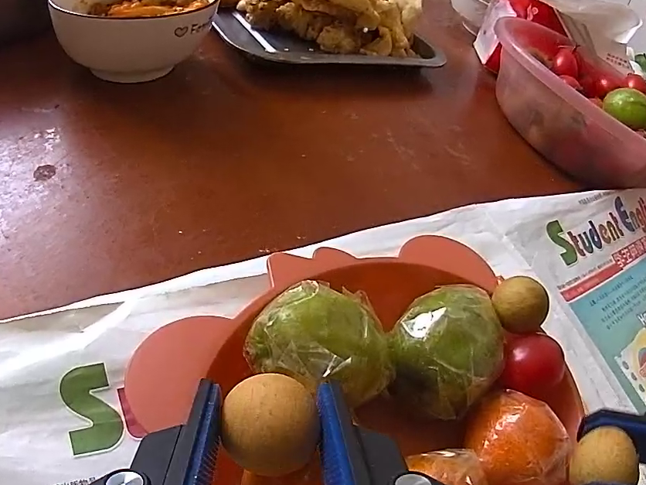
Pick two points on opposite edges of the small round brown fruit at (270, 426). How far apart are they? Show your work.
True span ≈ 2.5 cm
Endpoints: (270, 373), (270, 475)
Span in the image = 475 − 373 = 102 px
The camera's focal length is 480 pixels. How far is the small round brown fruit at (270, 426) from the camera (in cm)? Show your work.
Distance from the camera = focal length × true span / span in the image = 480 × 2.5 / 102 = 11.8 cm
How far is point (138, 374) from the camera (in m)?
0.141
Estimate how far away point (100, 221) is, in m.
0.210
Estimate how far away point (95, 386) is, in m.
0.156
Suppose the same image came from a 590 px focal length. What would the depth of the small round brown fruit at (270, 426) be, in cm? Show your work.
Distance from the camera = focal length × true span / span in the image = 590 × 2.5 / 102 = 14.5 cm
